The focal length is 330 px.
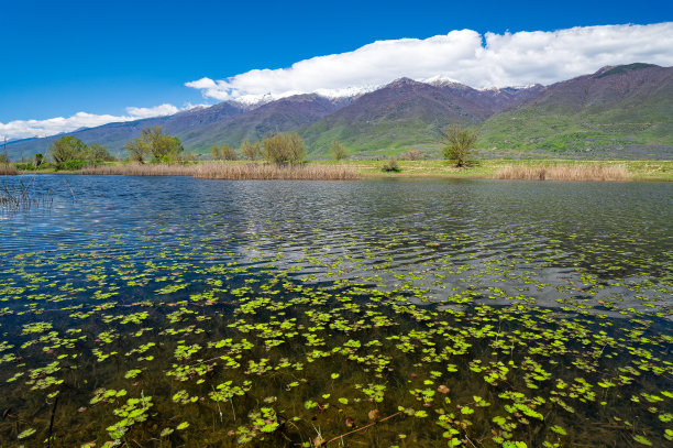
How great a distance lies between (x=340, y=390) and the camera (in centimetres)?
714

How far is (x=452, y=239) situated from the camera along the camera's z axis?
73.2ft

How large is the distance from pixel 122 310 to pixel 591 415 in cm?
1266

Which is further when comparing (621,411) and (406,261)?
(406,261)

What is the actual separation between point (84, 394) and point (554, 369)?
10553 millimetres

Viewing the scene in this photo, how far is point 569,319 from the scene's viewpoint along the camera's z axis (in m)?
10.8

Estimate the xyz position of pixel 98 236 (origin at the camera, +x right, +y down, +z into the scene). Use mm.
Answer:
(-15607, 793, 21734)

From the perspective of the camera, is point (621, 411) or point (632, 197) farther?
point (632, 197)

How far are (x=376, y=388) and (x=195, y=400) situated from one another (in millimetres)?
3765

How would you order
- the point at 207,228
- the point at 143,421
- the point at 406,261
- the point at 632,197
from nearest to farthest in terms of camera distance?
the point at 143,421
the point at 406,261
the point at 207,228
the point at 632,197

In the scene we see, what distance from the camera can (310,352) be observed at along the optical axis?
8539 millimetres

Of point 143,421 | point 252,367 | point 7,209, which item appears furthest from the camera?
point 7,209

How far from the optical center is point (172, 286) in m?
12.9

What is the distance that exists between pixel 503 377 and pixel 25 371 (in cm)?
1083

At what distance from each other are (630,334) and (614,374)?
300 centimetres

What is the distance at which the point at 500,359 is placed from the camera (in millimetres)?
8430

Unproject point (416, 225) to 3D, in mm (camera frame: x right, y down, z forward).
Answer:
(6568, 91, 27312)

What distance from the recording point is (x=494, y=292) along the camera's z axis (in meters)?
13.1

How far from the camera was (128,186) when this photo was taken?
207 feet

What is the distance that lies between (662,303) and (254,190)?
5043 cm

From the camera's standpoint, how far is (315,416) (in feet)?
21.0

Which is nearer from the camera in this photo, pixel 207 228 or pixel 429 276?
pixel 429 276

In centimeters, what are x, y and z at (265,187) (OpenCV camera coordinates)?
(-1312, -671, 6134)
